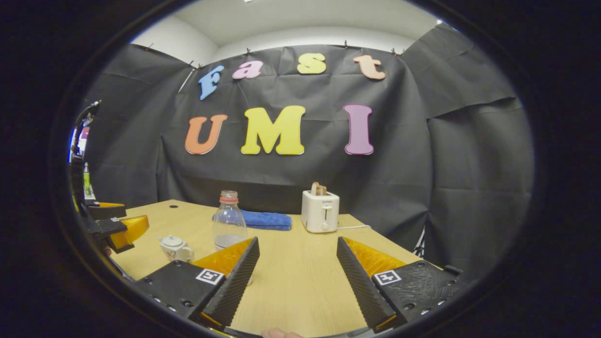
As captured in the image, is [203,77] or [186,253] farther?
[203,77]

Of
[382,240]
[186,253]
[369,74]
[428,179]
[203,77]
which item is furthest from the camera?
[203,77]

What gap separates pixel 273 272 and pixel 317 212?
0.995ft

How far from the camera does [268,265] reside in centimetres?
31.6

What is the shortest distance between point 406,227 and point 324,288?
24.10 inches

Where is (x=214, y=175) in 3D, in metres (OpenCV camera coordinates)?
(-0.499, 0.041, 0.819)

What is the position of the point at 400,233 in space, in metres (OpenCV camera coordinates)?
(0.508, 0.371, 0.616)

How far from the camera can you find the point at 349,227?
0.599 meters

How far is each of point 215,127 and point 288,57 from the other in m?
0.763

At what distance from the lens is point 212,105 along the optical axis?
0.901 m

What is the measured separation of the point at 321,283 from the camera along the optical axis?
24.8 cm

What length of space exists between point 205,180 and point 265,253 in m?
0.677

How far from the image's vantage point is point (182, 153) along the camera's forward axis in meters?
0.862

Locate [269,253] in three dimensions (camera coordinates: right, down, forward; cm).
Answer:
(-8.9, 27.4, 38.4)

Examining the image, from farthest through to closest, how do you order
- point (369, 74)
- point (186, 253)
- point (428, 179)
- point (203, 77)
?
point (203, 77), point (369, 74), point (428, 179), point (186, 253)

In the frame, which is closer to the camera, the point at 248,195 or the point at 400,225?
the point at 400,225

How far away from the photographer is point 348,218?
2.324 ft

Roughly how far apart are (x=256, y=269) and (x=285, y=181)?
52.8cm

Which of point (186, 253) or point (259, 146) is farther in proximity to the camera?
point (259, 146)

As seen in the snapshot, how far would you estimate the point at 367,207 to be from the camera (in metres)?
0.731

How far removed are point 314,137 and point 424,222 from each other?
759 millimetres

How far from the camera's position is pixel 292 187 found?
2.534 feet

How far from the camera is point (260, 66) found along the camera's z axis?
2.931 ft
